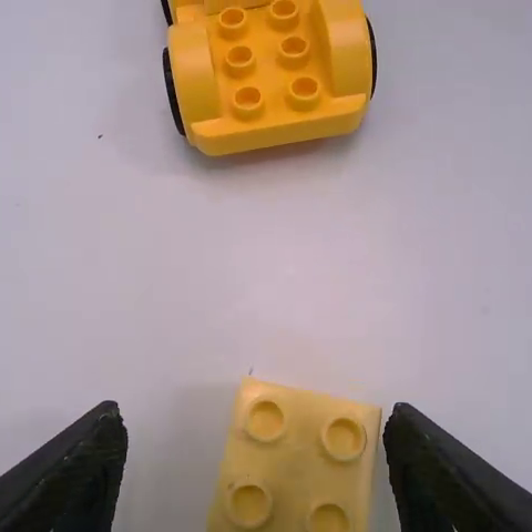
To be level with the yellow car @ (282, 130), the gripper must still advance 2.2 in.
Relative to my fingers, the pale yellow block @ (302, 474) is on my right.
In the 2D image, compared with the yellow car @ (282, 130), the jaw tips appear lower.
